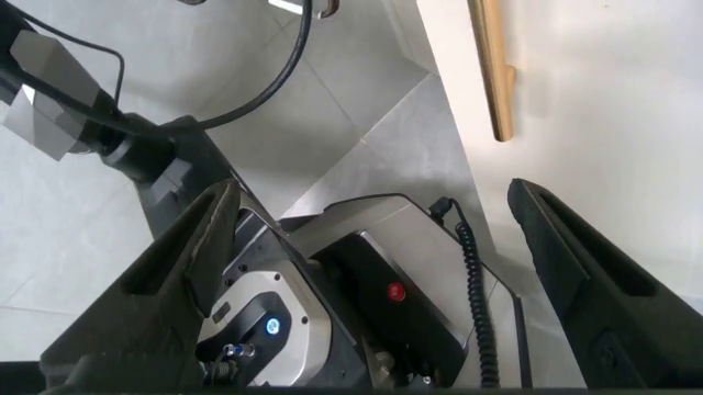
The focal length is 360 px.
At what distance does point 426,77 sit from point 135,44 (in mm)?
677

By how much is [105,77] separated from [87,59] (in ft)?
0.127

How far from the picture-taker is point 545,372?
643 mm

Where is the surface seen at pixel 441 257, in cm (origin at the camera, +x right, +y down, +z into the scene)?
(18.6, 12.0, 73.9)

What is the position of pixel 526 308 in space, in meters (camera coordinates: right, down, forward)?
(0.334, 0.209, 0.682)

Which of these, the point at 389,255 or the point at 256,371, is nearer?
the point at 256,371

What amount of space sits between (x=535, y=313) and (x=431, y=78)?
62.9 centimetres

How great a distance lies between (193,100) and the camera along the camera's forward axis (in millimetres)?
741

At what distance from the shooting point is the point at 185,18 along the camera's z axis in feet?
2.040

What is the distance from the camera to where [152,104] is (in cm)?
71.6

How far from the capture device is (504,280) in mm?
709

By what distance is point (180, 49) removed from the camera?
0.663 metres

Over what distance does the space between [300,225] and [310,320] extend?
1.275 feet

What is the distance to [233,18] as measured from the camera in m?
0.649

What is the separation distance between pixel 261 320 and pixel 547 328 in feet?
1.662

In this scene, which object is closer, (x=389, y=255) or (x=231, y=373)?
(x=231, y=373)

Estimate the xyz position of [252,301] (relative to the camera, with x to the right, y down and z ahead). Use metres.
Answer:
(-0.145, 0.153, 0.536)

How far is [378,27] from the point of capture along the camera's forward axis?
777mm

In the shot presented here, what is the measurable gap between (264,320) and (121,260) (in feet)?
1.736

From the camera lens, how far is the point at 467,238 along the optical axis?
744 millimetres
